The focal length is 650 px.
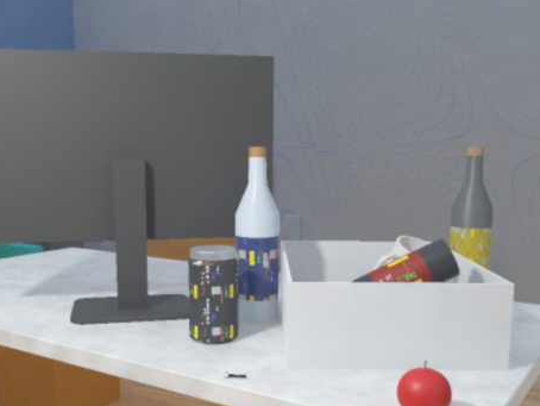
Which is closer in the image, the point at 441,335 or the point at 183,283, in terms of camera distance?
the point at 441,335

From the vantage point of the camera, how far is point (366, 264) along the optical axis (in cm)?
126.4

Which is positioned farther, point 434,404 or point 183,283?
point 183,283

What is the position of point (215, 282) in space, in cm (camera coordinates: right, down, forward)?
(-8.1, 12.0, 96.4)

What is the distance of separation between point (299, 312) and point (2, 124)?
2.023 feet

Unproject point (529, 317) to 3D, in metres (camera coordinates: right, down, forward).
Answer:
(0.466, 0.205, 1.165)

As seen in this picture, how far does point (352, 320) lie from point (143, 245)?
0.447 m

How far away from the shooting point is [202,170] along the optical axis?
1190 millimetres

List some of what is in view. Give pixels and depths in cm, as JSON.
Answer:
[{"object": "jar", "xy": [213, 294], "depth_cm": 96.5}, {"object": "monitor", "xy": [114, 155], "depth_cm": 115.0}, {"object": "bottle", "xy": [257, 245], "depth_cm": 109.1}]

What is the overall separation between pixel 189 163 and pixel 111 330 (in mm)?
333

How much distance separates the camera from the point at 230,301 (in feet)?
3.207

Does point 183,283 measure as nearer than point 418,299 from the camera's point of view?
No

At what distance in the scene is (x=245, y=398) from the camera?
79.4 centimetres

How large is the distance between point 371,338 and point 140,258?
470mm

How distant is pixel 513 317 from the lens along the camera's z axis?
3.819 ft

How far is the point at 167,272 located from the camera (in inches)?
61.63

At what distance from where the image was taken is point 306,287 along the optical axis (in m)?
0.865

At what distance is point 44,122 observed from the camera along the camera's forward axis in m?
1.117
